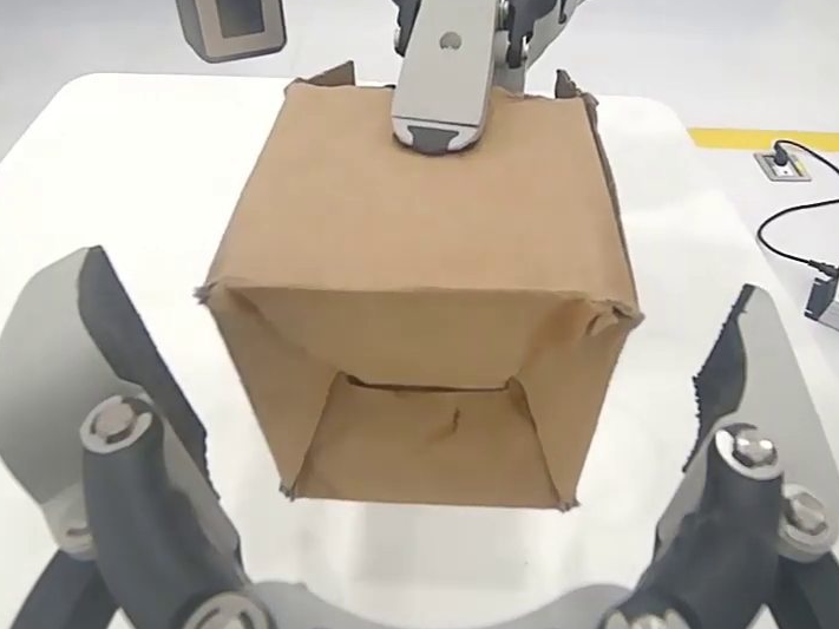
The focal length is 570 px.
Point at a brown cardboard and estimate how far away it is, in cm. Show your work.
Location: (426, 328)
Opposite edges: (207, 276), (635, 299)
Apparent size = sqrt((635 - 207)^2 + (299 - 276)^2) = 429 px
Actual size: about 7.8 cm
Depth = focal length * actual size / apparent size = 570 * 7.8 / 429 = 10.4 cm
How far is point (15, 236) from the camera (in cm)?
38.6
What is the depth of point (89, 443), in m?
0.07
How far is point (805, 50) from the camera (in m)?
2.04
